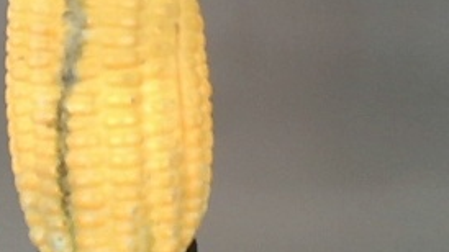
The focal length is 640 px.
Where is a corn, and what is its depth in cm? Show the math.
Pixel: (107, 66)
Edges: (10, 149), (210, 149)
Apparent size = 210 - 10 = 200 px
True size ~ 4.3 cm
Distance = focal length * true size / apparent size = 640 * 4.3 / 200 = 13.8 cm
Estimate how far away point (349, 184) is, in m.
0.494
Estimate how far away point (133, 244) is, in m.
0.132
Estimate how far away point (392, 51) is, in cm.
46.6
